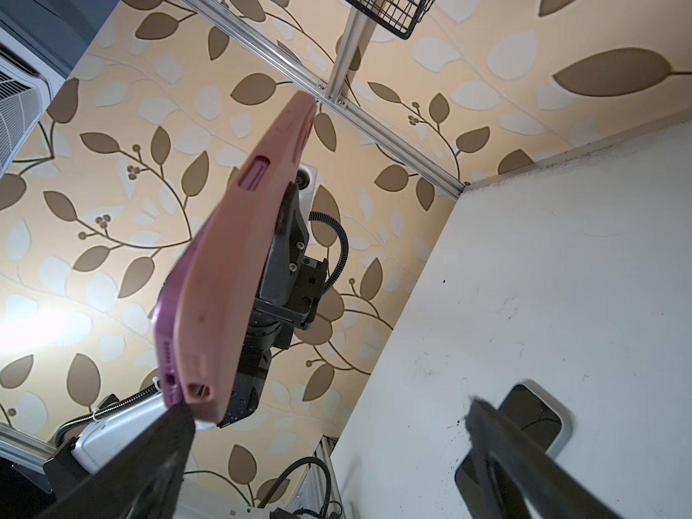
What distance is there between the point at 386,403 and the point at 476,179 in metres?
0.535

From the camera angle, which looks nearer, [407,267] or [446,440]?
[446,440]

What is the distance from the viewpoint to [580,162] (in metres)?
0.479

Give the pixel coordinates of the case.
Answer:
(220, 252)

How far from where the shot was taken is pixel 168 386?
0.279 ft

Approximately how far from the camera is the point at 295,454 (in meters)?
0.748

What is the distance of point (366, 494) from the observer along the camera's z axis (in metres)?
0.527

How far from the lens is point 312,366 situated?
0.756 metres

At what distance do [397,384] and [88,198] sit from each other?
79.2cm

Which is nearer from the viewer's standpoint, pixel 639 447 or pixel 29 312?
pixel 639 447

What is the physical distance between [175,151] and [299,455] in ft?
2.548

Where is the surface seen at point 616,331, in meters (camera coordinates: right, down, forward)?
(0.277, 0.069, 0.320)

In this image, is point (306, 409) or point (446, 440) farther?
point (306, 409)

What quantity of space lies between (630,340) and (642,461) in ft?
0.330

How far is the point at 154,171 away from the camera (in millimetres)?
664

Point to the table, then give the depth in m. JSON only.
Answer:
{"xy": [578, 269], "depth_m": 0.391}

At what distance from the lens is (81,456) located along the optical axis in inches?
13.00

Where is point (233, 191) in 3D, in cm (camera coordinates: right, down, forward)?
(-3.7, -2.1, 9.2)

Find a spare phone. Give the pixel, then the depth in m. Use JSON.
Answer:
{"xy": [533, 418], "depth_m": 0.337}

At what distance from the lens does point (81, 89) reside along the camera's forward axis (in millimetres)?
623
